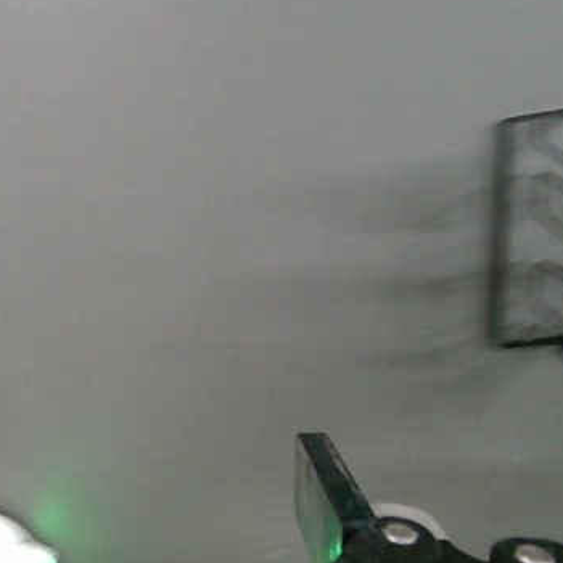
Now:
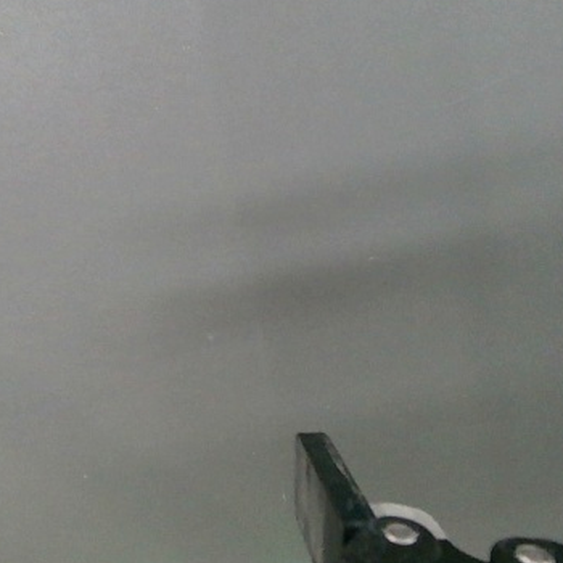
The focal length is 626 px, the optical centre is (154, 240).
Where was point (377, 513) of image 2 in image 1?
on the gripper
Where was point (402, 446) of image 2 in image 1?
[139, 369]
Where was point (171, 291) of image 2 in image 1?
out of view
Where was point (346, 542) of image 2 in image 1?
on the gripper
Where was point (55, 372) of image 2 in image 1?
out of view
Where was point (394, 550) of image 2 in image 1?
on the gripper
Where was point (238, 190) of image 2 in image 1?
[5, 106]
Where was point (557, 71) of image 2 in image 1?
[312, 46]
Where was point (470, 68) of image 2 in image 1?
[229, 28]
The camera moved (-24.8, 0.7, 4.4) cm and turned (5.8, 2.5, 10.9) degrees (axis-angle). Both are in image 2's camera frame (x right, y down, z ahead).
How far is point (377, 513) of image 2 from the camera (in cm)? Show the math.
In image 1: it moves with the camera, so can't triangulate
Depth ≈ 11.5 cm
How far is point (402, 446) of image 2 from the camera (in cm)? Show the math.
In image 1: (139, 369)
Lens distortion: small
With the camera's turn undone = (139, 369) rotated by (-5.8, -2.5, -10.9) degrees = (143, 440)
Disparity in x = 143 - 402 = -259 px
Pixels from centre = 143 - 154 = -11 px
Depth = (focal length * move right - pixels from centre * move ahead) / disparity = (626 * (-24.8) - (-11) * 4.4) / (-259) = (-15524.8 - (-48.4)) / (-259) = -15476.4 / (-259) = 59.8 cm
